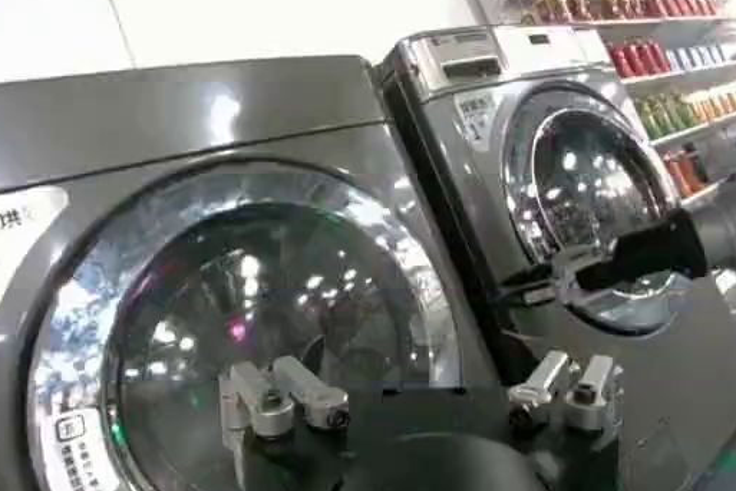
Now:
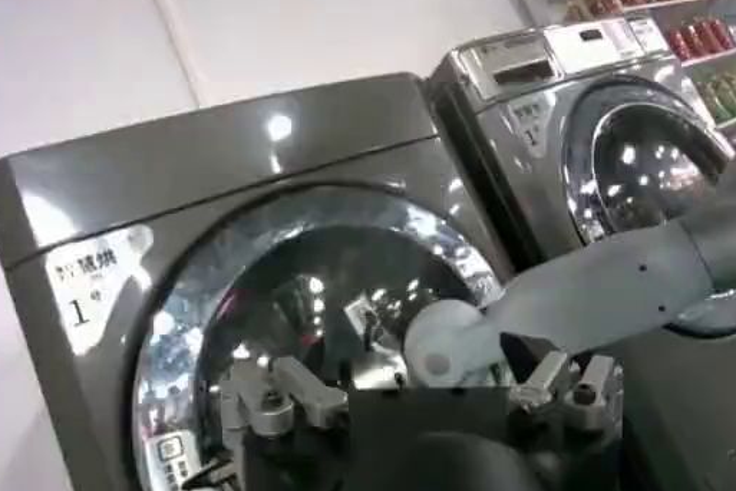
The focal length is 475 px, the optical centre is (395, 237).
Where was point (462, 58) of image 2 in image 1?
[413, 47]
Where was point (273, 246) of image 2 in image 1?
[203, 219]
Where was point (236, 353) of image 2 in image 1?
[156, 333]
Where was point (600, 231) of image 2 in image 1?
[538, 233]
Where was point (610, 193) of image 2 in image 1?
[549, 196]
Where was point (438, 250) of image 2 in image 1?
[380, 240]
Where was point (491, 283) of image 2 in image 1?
[430, 278]
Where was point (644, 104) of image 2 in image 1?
[586, 111]
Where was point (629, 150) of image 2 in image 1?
[569, 155]
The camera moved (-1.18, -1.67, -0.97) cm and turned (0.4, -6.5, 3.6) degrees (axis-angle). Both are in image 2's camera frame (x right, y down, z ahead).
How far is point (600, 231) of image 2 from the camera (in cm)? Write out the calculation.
Match in image 1: (538, 233)
Lens distortion: small
Without the rotation = (538, 233) rotated by (-0.4, 6.5, -3.6) degrees = (599, 225)
Disparity in y = 225 - 231 = -6 px, too small to triangulate
Estimated depth ~ 89.1 cm
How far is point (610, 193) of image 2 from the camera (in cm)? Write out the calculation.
Match in image 1: (549, 196)
Lens distortion: small
Without the rotation = (549, 196) rotated by (-0.4, 6.5, -3.6) degrees = (608, 186)
Disparity in y = 186 - 193 = -7 px, too small to triangulate
Estimated depth ~ 100.2 cm
